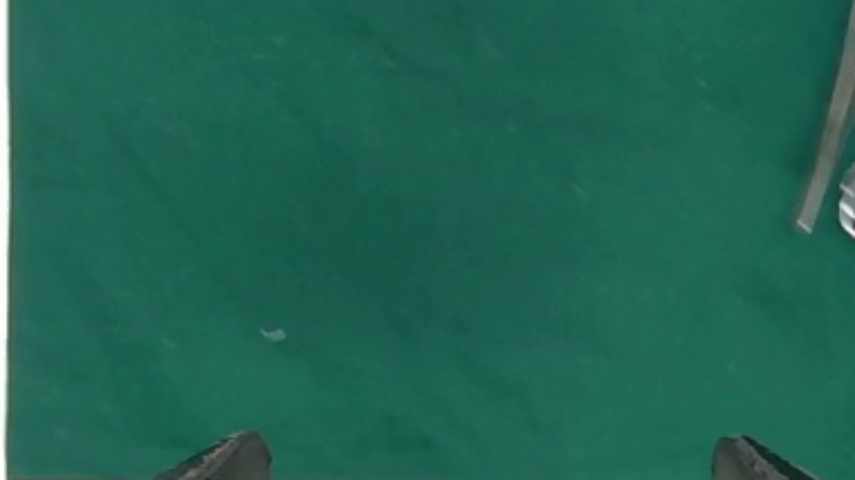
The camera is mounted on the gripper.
Query: How should I move, left or right, to get my gripper in line with the cloth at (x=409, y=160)? Tell me briefly.
Result: Should be left.
Query: Along the viewing direction, how far away is the cloth? Tell me briefly.
Result: Somewhere near 36.2 cm.
